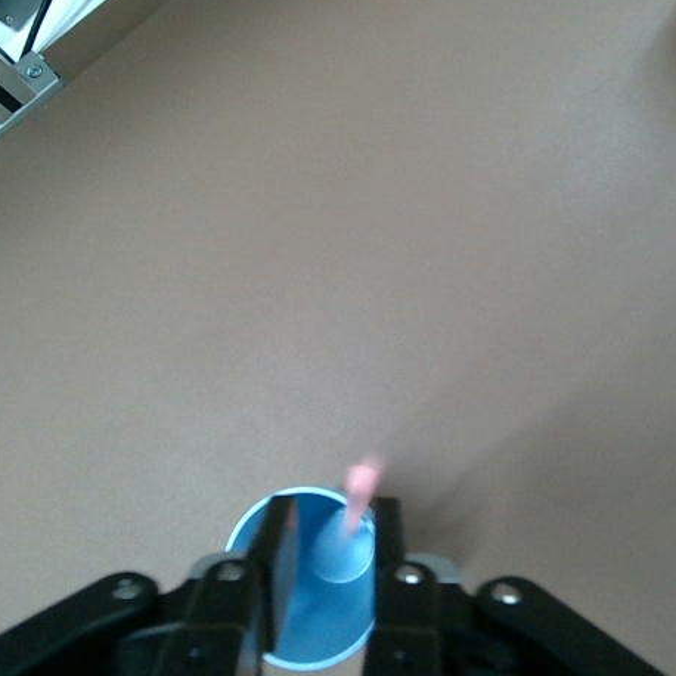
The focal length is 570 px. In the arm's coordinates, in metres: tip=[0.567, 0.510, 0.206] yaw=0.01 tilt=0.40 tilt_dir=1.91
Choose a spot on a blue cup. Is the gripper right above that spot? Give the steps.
Blue cup: pixel (329, 608)
Spot straight below the gripper: (400, 499)
Error right in the image ≈ -0.036 m
Error up in the image ≈ -0.055 m
Image right, in the arm's axes = (cos(yaw), sin(yaw)) = (cos(0.01), sin(0.01)) = (1.000, 0.010)
Image up, in the arm's axes = (-sin(yaw), cos(yaw)) = (-0.010, 1.000)
Move = error right × image right + error up × image up = -0.036 × (1.000, 0.010) + (-0.055) × (-0.010, 1.000) = (-0.035, -0.055) m
New position = tip + move = (0.567, 0.510) + (-0.035, -0.055) = (0.532, 0.455) m
Distance to move = √((-0.035)² + (-0.055)²) = 0.065 m
Lined up (within 0.02 m)? 0.065 ≥ 0.02, so no
